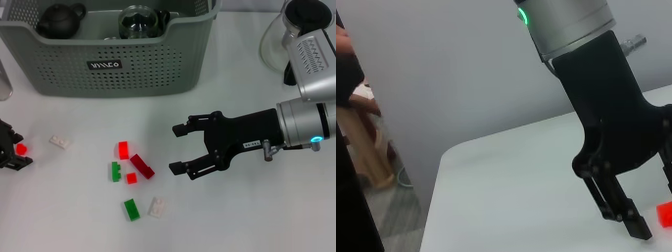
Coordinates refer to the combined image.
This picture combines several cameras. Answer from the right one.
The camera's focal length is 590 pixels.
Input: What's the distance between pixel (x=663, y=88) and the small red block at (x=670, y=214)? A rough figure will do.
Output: around 27cm
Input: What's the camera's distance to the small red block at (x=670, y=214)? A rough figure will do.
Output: around 44cm
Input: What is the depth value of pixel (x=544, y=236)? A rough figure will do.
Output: around 49cm
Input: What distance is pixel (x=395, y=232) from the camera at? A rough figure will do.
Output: around 218cm
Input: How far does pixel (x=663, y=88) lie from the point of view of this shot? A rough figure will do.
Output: around 68cm
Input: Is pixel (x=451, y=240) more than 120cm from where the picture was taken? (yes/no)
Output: no
